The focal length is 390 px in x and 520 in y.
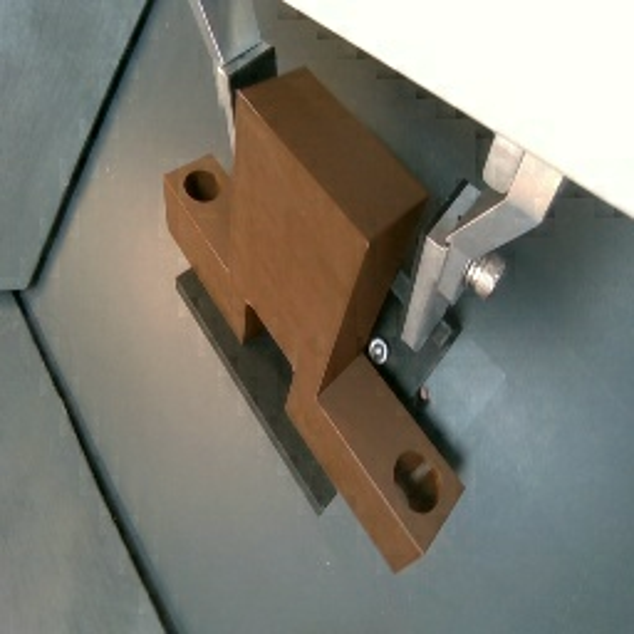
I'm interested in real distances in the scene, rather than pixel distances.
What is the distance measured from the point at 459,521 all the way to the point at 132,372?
224mm

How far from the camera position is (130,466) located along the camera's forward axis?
27.7 centimetres

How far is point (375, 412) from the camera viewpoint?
163mm

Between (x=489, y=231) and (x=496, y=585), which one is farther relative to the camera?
(x=496, y=585)

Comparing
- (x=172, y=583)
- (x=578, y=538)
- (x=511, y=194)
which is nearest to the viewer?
(x=511, y=194)

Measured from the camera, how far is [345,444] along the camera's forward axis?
0.507 ft

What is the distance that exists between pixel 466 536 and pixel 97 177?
30.7 centimetres

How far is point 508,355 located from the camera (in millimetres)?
174

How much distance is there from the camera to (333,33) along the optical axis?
8.35 inches

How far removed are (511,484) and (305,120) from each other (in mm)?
147

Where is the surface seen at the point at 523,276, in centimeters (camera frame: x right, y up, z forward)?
(9.5, 1.4, 17.1)

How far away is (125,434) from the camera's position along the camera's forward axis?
10.99 inches

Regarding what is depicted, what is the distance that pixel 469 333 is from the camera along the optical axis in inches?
7.11

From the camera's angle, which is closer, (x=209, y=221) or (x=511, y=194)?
(x=511, y=194)

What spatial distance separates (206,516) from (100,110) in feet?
0.79

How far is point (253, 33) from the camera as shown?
0.13 m

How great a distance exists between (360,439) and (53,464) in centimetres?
24.9

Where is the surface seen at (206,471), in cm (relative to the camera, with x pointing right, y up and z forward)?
(-6.6, -7.4, 24.6)

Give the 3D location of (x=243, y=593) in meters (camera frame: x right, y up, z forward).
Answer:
(-0.040, -0.126, 0.233)

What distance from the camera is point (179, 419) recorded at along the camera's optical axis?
25.7cm

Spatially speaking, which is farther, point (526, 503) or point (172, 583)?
point (172, 583)

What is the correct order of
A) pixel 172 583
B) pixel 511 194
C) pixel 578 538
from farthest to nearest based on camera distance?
pixel 172 583, pixel 578 538, pixel 511 194

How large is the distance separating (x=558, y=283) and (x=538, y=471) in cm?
6.2
